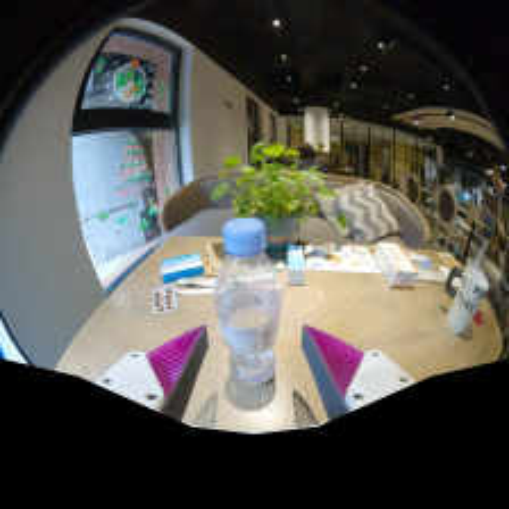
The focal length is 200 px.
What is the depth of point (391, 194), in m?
1.225
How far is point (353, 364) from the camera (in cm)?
8.6
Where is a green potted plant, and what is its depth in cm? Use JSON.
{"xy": [271, 187], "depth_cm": 45.8}
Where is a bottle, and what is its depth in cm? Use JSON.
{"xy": [248, 289], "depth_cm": 14.2}
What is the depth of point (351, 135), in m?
4.734
